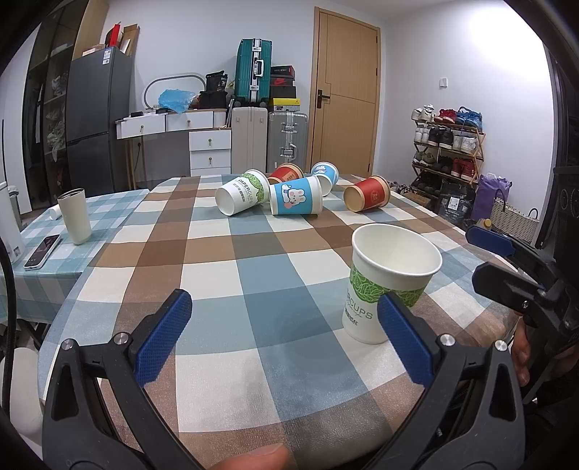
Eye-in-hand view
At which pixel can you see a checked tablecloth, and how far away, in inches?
(232, 282), 9.0in
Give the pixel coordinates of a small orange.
This image doesn't seem to have a small orange in it.
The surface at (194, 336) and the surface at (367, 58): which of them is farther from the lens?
The more distant is the surface at (367, 58).
